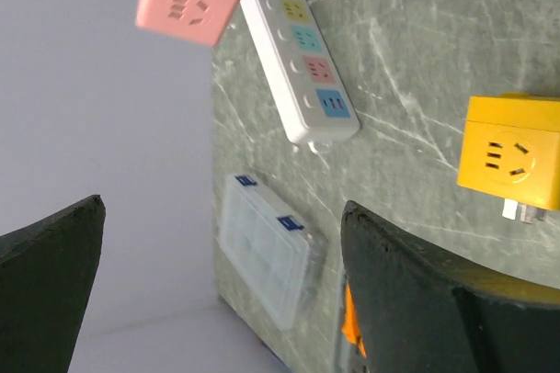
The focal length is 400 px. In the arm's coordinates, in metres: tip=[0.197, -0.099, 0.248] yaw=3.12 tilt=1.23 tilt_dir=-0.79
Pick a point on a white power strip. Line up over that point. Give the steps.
White power strip: at (319, 120)
Going straight down, the gripper lands at: (507, 169)
Error right in the image ≈ -0.177 m
Error up in the image ≈ 0.014 m
Image right, in the arm's axes = (cos(yaw), sin(yaw)) = (cos(3.12), sin(3.12)) = (-1.000, 0.022)
Image up, in the arm's axes = (-sin(yaw), cos(yaw)) = (-0.022, -1.000)
Move = error right · image right + error up · image up = -0.177 · (-1.000, 0.022) + 0.014 · (-0.022, -1.000) = (0.177, -0.018) m
Goal = tip + move = (0.197, -0.099) + (0.177, -0.018) = (0.374, -0.117) m
Distance to move = √(0.177² + (-0.018)²) = 0.178 m
Lined up before the move (within 0.02 m)? 0.178 ≥ 0.02, so no
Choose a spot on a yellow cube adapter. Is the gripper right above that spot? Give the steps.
Yellow cube adapter: at (542, 141)
Going straight down, the gripper lands at: (507, 169)
Error right in the image ≈ 0.016 m
Error up in the image ≈ 0.017 m
Image right, in the arm's axes = (cos(yaw), sin(yaw)) = (cos(3.12), sin(3.12)) = (-1.000, 0.022)
Image up, in the arm's axes = (-sin(yaw), cos(yaw)) = (-0.022, -1.000)
Move = error right · image right + error up · image up = 0.016 · (-1.000, 0.022) + 0.017 · (-0.022, -1.000) = (-0.016, -0.017) m
Goal = tip + move = (0.197, -0.099) + (-0.016, -0.017) = (0.181, -0.116) m
Distance to move = √((-0.016)² + (-0.017)²) = 0.023 m
Lined up (within 0.02 m)? 0.023 ≥ 0.02, so no
